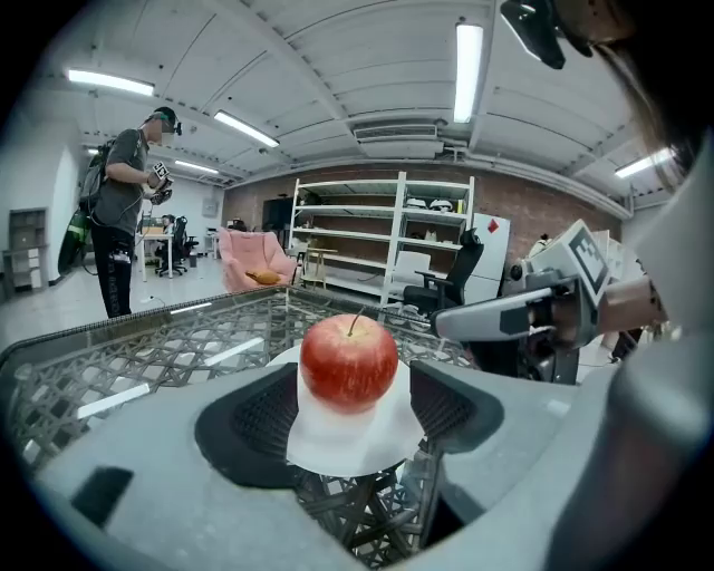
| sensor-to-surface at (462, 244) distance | 165 centimeters |
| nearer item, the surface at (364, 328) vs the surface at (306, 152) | the surface at (364, 328) |
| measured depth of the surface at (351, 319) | 14 centimeters |
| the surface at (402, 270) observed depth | 241 centimeters |
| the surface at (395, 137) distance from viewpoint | 218 centimeters |
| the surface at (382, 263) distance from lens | 270 centimeters |
